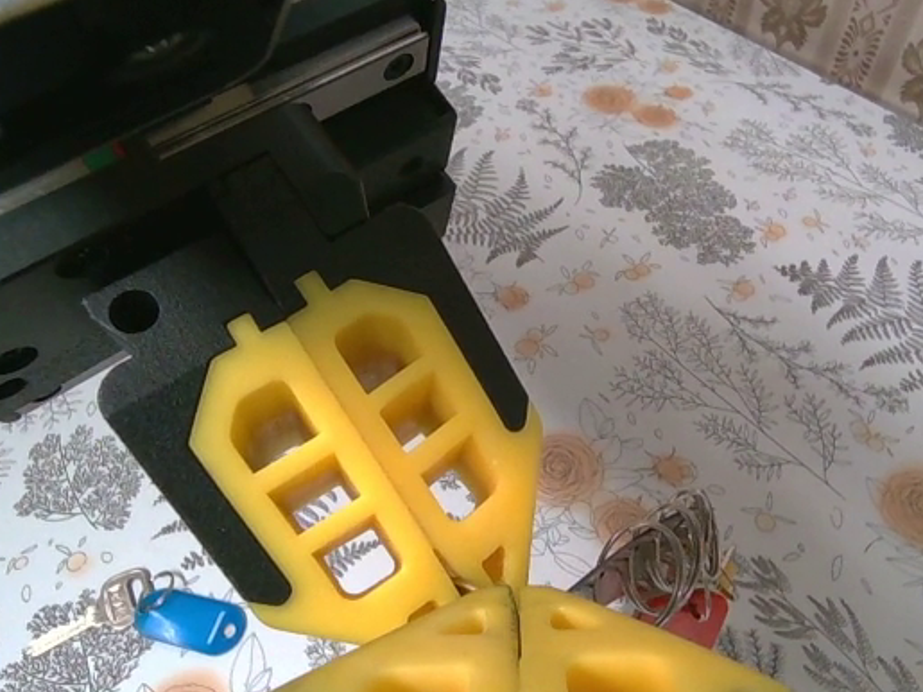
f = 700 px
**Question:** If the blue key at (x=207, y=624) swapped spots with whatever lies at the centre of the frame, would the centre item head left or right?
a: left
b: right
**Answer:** a

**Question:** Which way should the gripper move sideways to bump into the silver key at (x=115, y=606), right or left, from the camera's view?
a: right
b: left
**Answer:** b

